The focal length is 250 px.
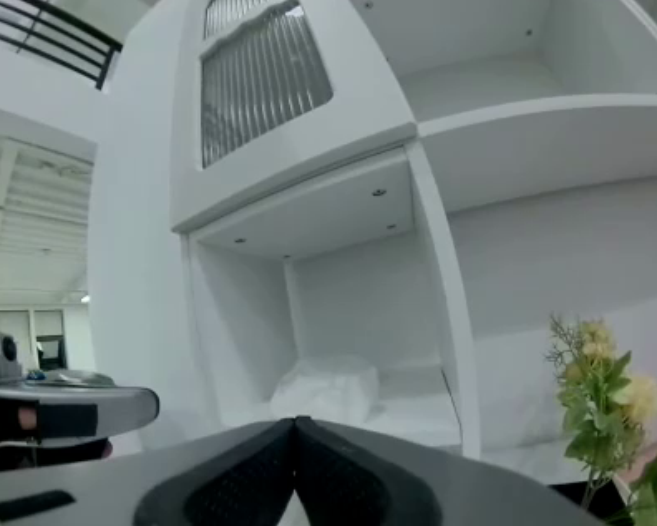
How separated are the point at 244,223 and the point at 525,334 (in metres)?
0.455

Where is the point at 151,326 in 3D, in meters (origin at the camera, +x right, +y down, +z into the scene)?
(-0.564, 0.193, 0.669)

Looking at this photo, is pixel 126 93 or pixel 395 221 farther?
pixel 126 93

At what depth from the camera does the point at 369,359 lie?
420 mm

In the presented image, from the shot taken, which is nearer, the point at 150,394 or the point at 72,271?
the point at 150,394

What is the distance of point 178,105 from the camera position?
0.324 meters

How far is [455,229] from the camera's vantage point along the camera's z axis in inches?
16.35

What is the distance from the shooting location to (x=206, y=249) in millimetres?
298

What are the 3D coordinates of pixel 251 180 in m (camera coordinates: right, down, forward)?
(-0.077, -0.086, 0.246)

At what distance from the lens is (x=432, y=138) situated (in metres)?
0.212

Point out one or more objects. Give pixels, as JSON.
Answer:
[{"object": "pack", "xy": [326, 394]}]

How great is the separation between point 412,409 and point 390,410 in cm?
2.3

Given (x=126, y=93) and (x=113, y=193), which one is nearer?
(x=113, y=193)

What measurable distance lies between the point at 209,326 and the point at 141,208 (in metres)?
0.779

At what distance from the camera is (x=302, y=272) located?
18.98 inches

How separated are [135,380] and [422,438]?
958 millimetres

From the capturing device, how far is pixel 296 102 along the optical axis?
250 millimetres

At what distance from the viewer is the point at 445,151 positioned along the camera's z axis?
234 mm
